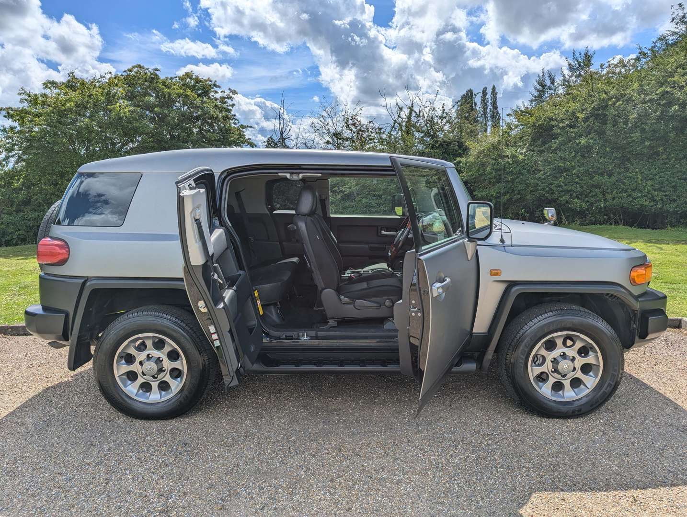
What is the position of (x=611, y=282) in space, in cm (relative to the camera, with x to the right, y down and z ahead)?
(185, 16, 291)

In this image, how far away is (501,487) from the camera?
90.3 inches

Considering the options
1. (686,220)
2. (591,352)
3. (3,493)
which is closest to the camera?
(3,493)

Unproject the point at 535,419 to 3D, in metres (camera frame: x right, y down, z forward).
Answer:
(1.34, 1.12, 2.95)

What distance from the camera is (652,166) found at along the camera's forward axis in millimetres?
13109

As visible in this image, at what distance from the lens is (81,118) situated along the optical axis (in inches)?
537

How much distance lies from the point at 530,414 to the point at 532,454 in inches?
18.3

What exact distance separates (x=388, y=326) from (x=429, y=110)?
15785mm

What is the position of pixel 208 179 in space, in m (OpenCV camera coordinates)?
(-0.93, -0.54, 2.88)

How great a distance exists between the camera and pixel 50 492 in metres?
2.30

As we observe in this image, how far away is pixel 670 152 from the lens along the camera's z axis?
1293 cm

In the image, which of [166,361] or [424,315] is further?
[166,361]

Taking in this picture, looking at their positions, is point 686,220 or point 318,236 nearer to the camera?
point 318,236

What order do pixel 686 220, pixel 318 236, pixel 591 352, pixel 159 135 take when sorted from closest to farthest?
pixel 591 352, pixel 318 236, pixel 686 220, pixel 159 135

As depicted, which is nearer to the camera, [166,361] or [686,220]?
[166,361]

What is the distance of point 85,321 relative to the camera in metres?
2.94

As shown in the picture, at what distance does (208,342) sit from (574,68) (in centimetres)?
2379

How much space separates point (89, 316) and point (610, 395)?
3655mm

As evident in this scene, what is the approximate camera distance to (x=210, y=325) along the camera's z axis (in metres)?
2.58

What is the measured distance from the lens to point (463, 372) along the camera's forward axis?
2.92 metres

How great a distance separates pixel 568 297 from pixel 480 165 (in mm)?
13944

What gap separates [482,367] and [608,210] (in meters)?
13.7

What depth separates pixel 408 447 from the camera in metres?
2.64
